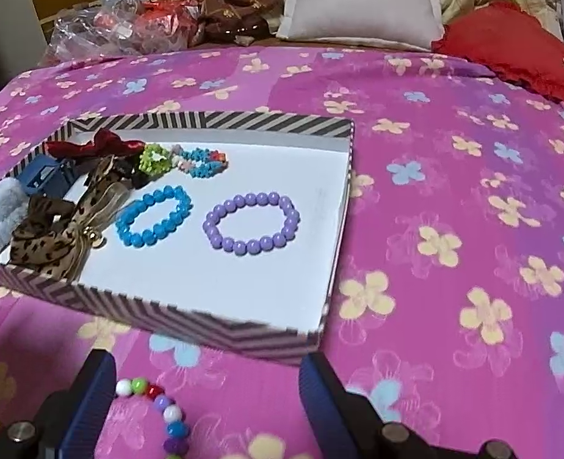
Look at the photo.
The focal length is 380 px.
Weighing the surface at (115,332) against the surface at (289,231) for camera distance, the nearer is the surface at (115,332).
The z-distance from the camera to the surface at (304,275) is 9.4 inches.
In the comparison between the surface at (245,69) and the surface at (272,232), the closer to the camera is the surface at (272,232).
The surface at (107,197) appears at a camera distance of 11.2 inches.
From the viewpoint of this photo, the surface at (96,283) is 9.4 inches away.
